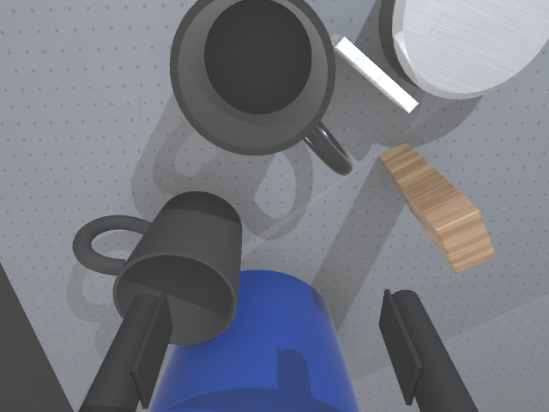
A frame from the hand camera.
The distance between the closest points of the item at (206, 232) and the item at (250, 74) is 5.9 centimeters.
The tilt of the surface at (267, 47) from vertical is 90°.
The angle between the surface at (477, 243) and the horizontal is 0°.
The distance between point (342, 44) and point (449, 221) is 10.2 centimeters.
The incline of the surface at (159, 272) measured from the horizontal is 87°.
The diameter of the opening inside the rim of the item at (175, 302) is 6.6 centimeters.
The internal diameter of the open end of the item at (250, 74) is 6.5 centimeters.
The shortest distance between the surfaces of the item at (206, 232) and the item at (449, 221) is 10.6 centimeters.
